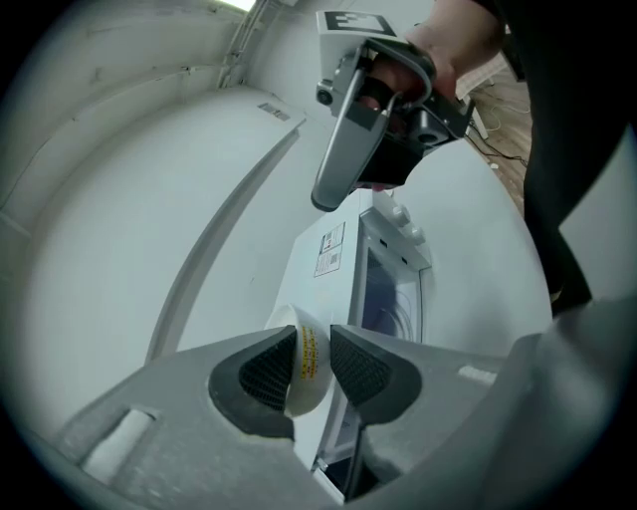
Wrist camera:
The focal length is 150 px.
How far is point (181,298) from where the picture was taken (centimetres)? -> 82.3 cm
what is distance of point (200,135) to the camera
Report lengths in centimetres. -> 109.6 cm
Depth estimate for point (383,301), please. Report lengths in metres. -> 0.342 m
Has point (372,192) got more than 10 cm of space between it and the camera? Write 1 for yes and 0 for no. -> 1
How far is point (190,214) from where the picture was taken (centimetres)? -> 91.7 cm
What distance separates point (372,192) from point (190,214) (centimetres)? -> 125.7 cm
